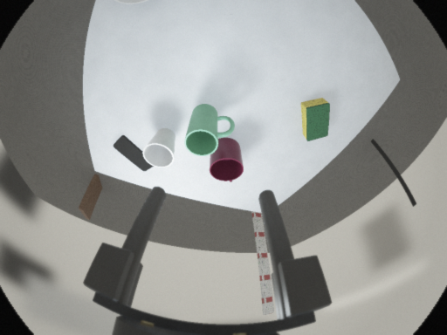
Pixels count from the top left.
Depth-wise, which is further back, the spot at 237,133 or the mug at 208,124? The spot at 237,133
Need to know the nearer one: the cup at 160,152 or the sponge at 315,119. The sponge
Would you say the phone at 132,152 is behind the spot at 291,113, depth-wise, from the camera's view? Yep
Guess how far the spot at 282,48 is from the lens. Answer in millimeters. Approx. 249 mm
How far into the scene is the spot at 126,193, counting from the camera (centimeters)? Approx. 197.5 cm
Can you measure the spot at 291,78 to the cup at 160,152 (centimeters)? Approx. 38.2 cm
